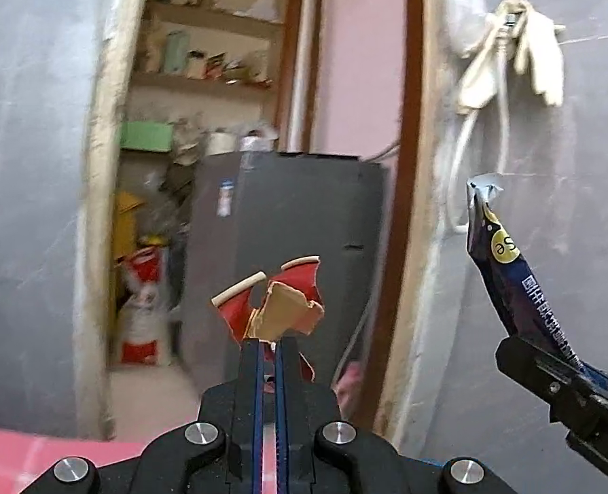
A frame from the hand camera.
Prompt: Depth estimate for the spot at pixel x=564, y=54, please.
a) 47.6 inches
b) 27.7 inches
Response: b) 27.7 inches

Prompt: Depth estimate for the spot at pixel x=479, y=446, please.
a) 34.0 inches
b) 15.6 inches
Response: a) 34.0 inches

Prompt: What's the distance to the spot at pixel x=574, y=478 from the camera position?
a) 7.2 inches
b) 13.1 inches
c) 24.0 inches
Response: c) 24.0 inches

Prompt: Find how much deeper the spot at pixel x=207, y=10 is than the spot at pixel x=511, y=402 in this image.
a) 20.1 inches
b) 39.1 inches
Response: b) 39.1 inches

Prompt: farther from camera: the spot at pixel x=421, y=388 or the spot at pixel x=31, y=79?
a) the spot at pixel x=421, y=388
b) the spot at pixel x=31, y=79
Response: a) the spot at pixel x=421, y=388

